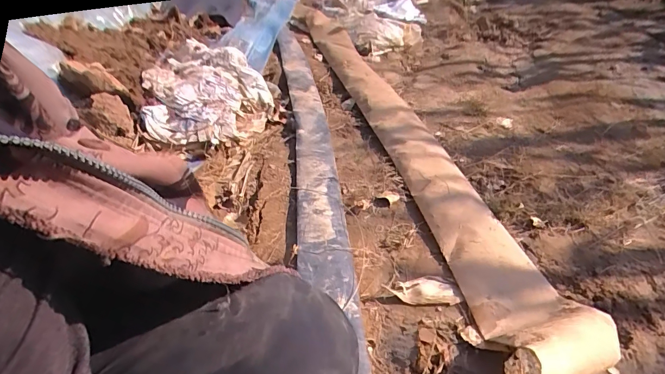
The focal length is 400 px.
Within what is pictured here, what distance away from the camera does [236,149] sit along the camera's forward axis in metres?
1.219

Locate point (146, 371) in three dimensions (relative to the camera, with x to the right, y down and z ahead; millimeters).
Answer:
(-120, 119, 259)

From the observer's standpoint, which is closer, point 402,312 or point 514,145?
point 402,312

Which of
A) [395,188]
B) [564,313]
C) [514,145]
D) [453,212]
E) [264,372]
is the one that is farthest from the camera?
[514,145]

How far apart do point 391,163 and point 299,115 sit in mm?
370

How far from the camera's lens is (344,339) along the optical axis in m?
0.287

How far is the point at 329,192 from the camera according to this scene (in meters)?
1.030

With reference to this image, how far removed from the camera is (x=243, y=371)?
245 millimetres

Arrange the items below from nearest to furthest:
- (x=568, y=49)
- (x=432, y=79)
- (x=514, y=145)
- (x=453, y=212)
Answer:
(x=453, y=212), (x=514, y=145), (x=432, y=79), (x=568, y=49)

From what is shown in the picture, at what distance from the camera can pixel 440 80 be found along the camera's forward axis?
1.489 meters

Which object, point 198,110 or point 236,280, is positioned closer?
point 236,280

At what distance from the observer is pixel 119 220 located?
20.2 centimetres

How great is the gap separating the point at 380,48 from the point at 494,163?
2.556ft

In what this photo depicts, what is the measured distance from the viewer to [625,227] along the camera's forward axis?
0.911 metres

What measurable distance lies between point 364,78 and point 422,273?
2.825 ft

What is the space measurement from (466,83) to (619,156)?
0.580 metres

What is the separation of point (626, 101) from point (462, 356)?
1.219 metres

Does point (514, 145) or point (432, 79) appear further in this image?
point (432, 79)

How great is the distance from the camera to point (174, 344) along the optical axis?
0.265m

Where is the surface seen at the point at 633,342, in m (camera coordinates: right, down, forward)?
(0.523, 0.270, 0.697)

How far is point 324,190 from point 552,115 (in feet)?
2.702

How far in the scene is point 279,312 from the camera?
26.4 cm

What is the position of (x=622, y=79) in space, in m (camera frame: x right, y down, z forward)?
(1.112, -0.411, 1.534)
